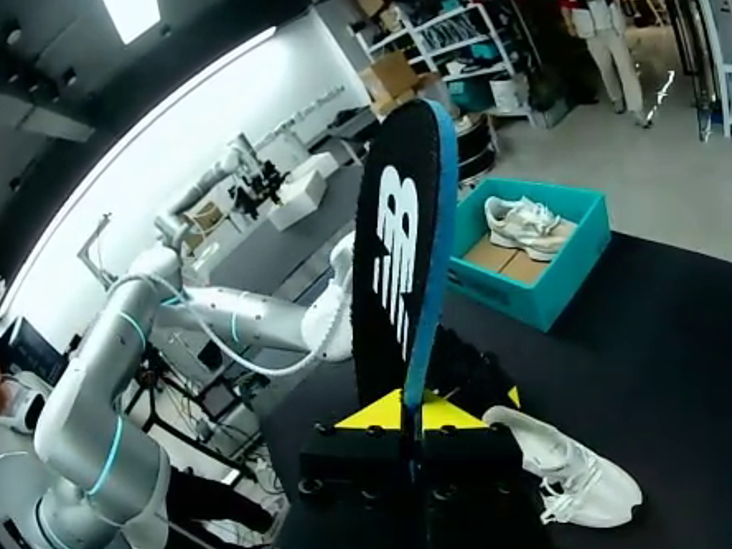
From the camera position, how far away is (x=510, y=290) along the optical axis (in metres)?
0.613

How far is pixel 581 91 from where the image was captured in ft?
8.990

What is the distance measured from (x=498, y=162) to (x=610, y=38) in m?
1.557

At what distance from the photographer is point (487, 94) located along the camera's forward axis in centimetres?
334.8

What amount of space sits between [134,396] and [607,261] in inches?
95.44

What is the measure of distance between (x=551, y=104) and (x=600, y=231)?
284.1 cm

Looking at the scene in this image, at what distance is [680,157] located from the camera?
1545 millimetres

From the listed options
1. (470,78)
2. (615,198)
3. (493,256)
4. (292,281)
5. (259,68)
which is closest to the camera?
(493,256)

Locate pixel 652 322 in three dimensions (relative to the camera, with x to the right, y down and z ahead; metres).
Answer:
(0.523, 0.095, 0.476)

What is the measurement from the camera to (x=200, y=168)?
404.1 centimetres

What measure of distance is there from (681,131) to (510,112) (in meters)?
1.822

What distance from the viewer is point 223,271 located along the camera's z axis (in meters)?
2.284

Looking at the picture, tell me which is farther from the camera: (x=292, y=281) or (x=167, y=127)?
(x=167, y=127)

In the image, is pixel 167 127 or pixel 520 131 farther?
pixel 167 127

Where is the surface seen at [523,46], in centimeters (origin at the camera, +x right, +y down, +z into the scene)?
(139.6, -213.8, 247.5)

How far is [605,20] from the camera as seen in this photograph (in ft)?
5.397

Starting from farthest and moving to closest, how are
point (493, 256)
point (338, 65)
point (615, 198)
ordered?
point (338, 65) > point (615, 198) > point (493, 256)

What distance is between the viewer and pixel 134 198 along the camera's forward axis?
3740 mm

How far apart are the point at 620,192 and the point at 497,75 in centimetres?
205.8

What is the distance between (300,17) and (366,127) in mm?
2536

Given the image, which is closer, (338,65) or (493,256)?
(493,256)

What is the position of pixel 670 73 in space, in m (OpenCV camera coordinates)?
(3.357, -2.318, 2.263)

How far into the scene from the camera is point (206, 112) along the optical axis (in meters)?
3.874
